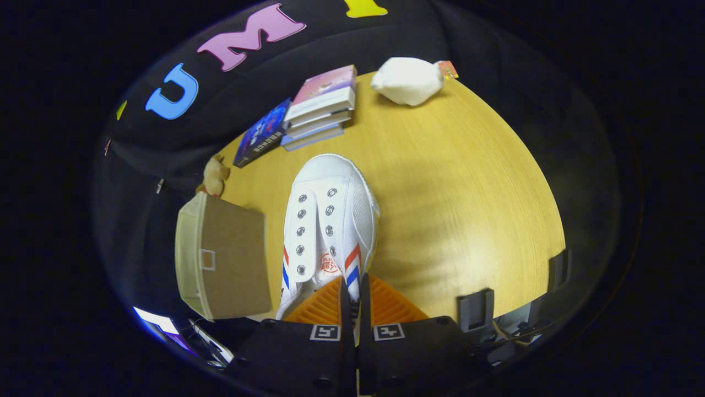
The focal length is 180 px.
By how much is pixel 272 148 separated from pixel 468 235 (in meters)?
0.565

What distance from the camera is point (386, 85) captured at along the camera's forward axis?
0.292 metres

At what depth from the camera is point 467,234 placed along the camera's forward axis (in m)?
0.223

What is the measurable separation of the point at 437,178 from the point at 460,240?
0.120 meters

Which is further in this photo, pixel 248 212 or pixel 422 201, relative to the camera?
pixel 248 212

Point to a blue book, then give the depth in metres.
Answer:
(261, 134), 0.434 metres

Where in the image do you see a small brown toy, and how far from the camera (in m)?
[214, 177], 0.539 m

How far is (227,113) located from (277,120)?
489 mm

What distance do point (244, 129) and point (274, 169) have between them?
0.546m

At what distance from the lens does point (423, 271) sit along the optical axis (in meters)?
0.229

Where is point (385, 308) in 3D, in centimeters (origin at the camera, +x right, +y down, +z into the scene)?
(1.6, 6.9, 8.8)

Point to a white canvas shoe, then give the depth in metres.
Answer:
(331, 221), 0.144 metres

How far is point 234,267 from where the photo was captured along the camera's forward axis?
26.1 cm

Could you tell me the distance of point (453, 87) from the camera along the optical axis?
33.4cm

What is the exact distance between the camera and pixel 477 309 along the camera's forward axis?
0.544 ft

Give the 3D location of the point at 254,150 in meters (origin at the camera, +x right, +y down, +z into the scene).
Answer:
(-0.311, -0.191, 0.459)

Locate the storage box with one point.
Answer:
[221,253]

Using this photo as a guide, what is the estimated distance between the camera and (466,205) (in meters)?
0.238

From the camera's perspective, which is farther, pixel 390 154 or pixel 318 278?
pixel 390 154

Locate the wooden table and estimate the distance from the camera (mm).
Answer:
(451, 209), 246 mm

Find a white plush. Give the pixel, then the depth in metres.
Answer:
(407,80), 0.273 metres

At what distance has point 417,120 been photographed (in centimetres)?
33.7

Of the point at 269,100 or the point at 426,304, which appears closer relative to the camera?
the point at 426,304
